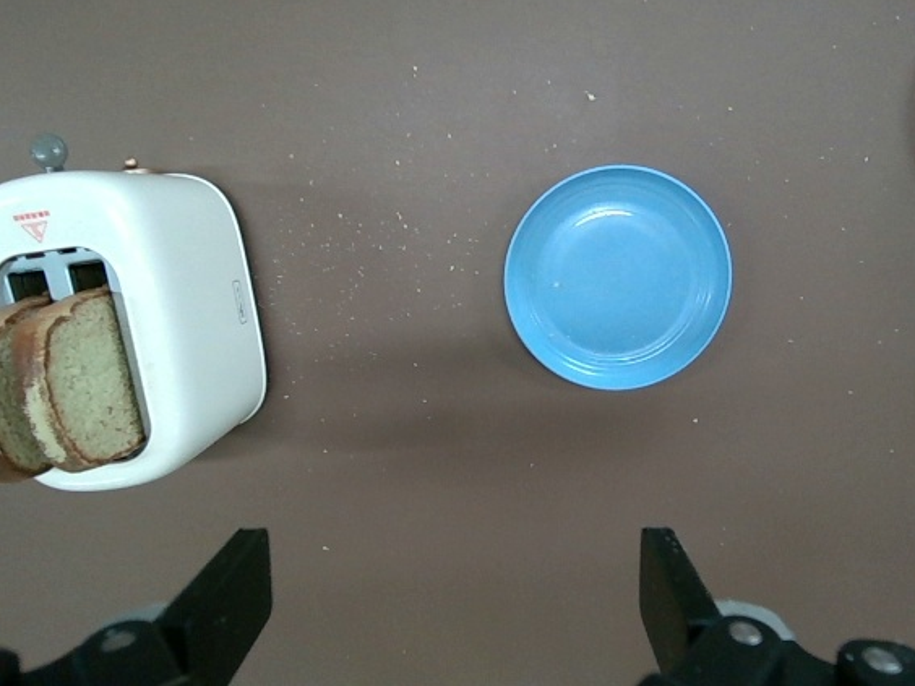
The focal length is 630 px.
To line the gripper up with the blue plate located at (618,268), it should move 11.8 centimetres right and 5.8 centimetres up.
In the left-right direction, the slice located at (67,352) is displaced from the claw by 24.8 centimetres left.
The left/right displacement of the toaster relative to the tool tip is 27.6 centimetres left.
